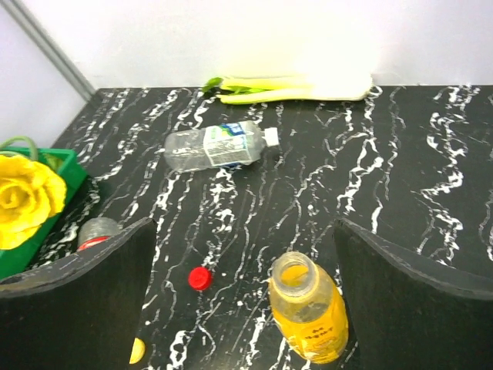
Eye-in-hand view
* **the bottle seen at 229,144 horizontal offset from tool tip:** left by 29 mm
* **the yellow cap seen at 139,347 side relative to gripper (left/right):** left
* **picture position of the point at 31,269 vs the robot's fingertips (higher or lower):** lower
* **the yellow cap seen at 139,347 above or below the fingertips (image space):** below
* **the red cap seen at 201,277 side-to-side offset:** left by 66 mm
